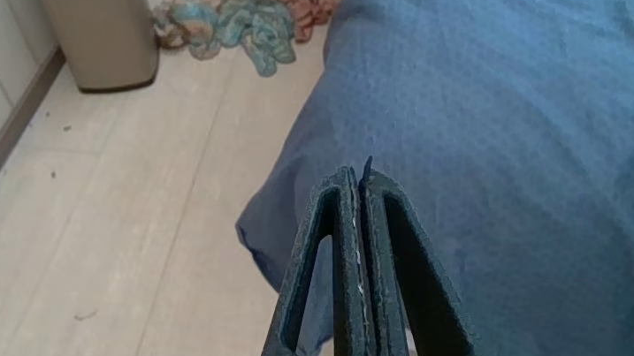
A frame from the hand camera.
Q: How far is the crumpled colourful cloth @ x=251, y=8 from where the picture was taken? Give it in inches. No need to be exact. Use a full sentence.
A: The crumpled colourful cloth @ x=251, y=8 appears at a camera distance of 53 inches.
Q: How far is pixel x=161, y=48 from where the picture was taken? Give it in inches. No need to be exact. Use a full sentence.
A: Pixel x=161, y=48 appears at a camera distance of 53 inches.
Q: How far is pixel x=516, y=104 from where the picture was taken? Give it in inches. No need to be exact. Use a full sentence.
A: Pixel x=516, y=104 appears at a camera distance of 14 inches.
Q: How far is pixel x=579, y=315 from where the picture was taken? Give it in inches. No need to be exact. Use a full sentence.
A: Pixel x=579, y=315 appears at a camera distance of 16 inches.
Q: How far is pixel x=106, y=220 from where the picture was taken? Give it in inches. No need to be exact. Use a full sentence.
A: Pixel x=106, y=220 appears at a camera distance of 43 inches.
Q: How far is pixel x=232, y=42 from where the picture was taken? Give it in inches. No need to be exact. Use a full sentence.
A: Pixel x=232, y=42 appears at a camera distance of 53 inches.
